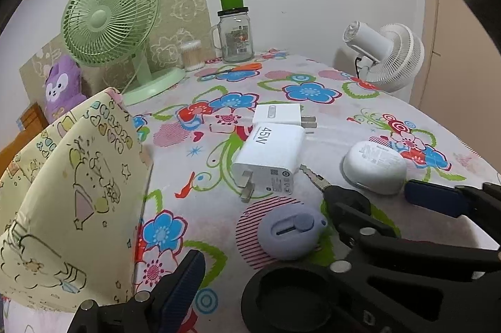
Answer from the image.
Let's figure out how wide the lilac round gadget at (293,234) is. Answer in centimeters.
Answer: 4.4 cm
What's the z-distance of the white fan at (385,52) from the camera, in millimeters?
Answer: 533 mm
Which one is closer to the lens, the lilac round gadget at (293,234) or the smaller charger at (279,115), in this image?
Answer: the lilac round gadget
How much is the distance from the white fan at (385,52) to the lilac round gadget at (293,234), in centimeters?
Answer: 72.6 cm
